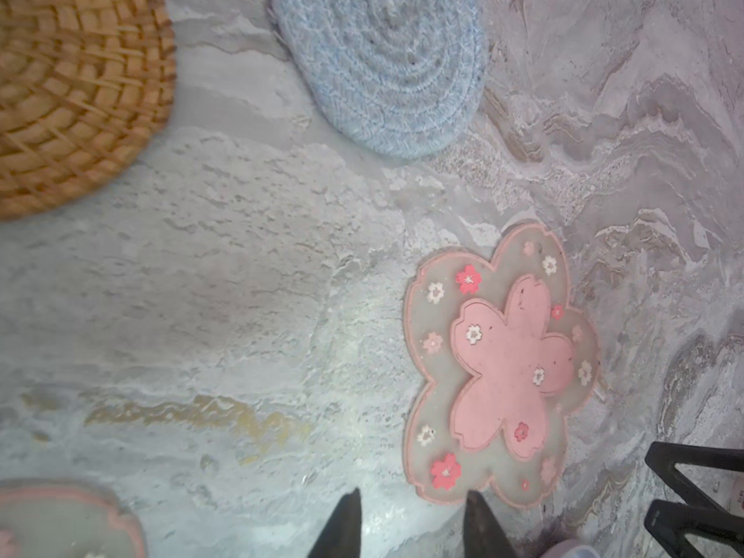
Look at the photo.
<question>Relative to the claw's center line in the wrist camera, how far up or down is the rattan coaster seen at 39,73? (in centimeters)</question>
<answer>Roughly 9.6 centimeters up.</answer>
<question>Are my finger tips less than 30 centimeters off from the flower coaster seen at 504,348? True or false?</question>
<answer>true</answer>
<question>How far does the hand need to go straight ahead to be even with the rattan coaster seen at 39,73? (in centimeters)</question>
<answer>Approximately 5.8 centimeters.</answer>
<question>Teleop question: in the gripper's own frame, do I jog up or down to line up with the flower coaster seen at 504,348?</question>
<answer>It's down.</answer>
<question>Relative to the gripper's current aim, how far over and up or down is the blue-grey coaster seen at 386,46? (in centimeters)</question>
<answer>That's 0.9 centimeters left and 11.0 centimeters up.</answer>
